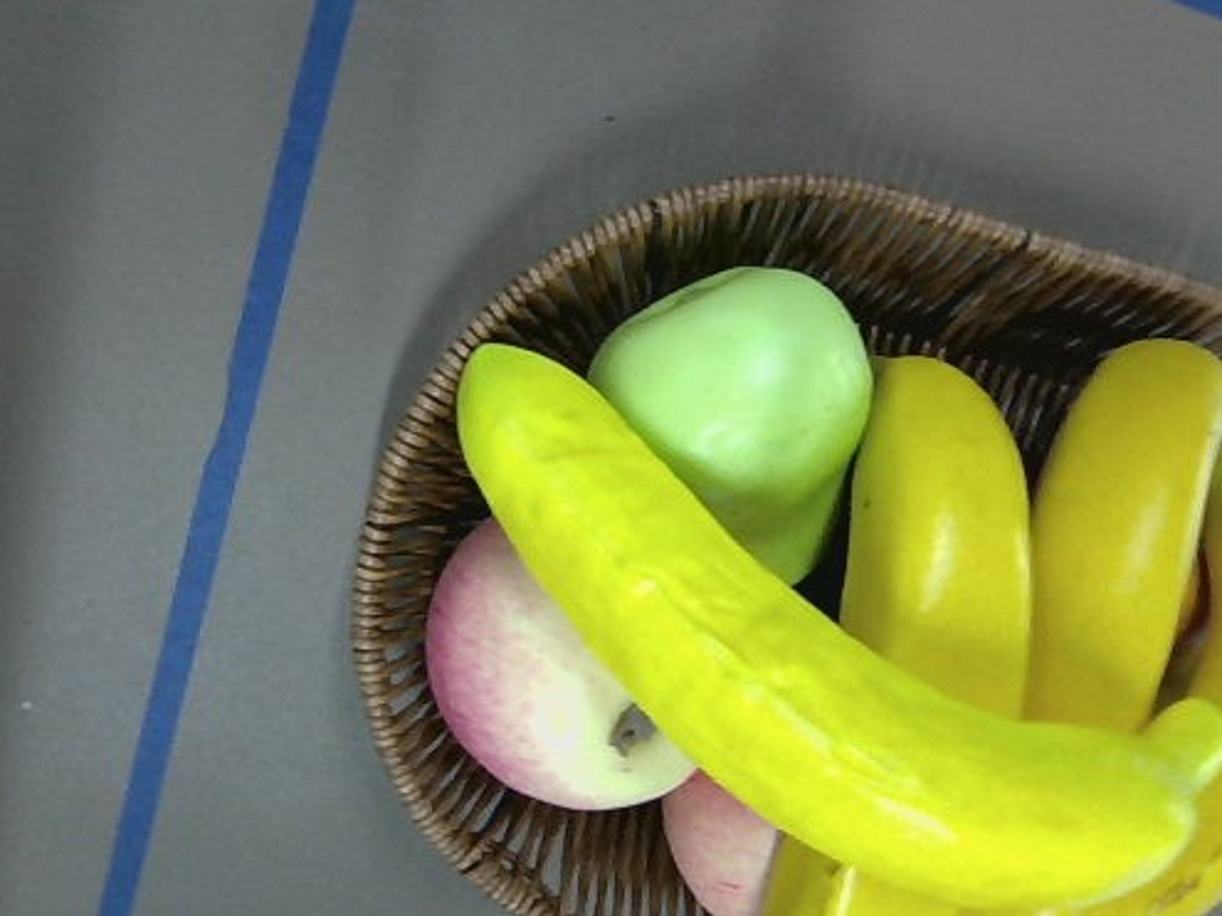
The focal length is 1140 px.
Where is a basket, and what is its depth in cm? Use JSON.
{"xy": [1020, 304], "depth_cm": 32.6}
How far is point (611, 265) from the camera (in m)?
0.30
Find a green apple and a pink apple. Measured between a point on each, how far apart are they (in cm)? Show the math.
Green apple: at (739, 376), depth ~ 26.9 cm
Pink apple: at (522, 687), depth ~ 27.6 cm
Difference in the image plane ~ 9.1 cm
Depth difference = 27.6 - 26.9 = 0.7 cm
Total distance = sqrt(difference in the image plane**2 + depth difference**2) = sqrt(9.1**2 + 0.7**2) = 9.1 cm
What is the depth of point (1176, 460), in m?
0.27
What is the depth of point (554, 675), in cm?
27.4
